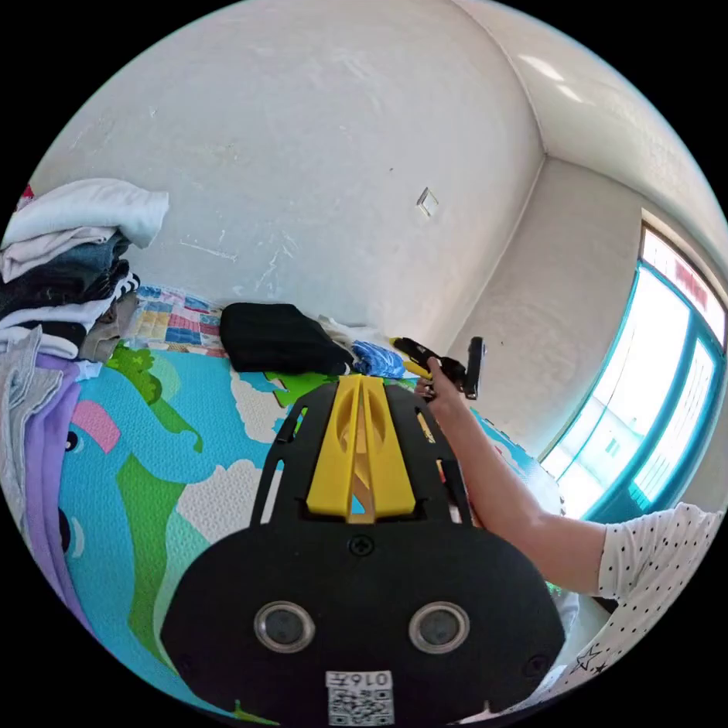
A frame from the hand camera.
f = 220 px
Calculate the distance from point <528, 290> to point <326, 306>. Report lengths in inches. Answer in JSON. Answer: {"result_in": 60.0}
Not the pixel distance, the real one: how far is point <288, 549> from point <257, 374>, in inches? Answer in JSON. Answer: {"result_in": 15.2}
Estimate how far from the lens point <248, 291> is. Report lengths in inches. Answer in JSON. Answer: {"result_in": 24.0}
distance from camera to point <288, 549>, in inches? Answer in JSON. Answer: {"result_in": 1.6}
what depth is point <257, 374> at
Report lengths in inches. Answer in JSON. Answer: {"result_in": 15.1}
